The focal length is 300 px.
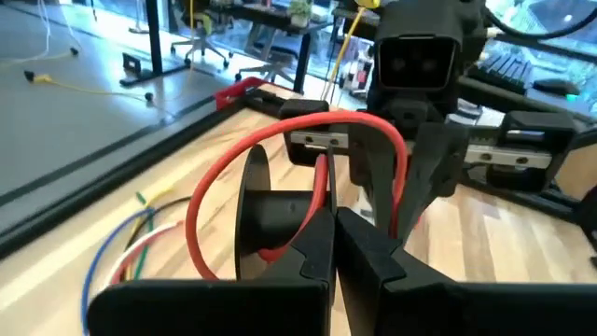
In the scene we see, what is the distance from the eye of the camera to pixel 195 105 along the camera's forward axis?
100.25 inches

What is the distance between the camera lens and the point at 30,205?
1406 millimetres

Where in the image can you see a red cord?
(281, 125)

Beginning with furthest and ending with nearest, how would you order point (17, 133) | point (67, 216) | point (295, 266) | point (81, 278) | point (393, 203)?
point (17, 133), point (67, 216), point (81, 278), point (393, 203), point (295, 266)

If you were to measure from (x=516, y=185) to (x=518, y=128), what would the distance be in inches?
1.88

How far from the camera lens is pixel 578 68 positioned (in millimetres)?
2635

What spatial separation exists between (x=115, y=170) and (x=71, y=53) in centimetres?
340.5

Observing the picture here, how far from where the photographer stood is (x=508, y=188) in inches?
8.16

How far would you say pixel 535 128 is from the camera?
172 millimetres

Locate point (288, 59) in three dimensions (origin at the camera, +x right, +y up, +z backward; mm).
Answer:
(-119, 1051, -2832)

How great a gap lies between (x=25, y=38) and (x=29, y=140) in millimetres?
2035

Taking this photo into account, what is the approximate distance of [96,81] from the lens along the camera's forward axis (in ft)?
8.390

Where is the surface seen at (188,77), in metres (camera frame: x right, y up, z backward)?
(-1.125, 0.942, -3.008)

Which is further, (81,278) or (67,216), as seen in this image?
(67,216)

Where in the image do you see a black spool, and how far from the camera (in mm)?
[266, 219], 127 mm

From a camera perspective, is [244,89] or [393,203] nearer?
[393,203]

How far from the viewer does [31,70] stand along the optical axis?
2496 millimetres

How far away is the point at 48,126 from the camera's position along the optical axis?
1.932m

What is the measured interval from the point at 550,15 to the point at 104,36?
447.6 cm
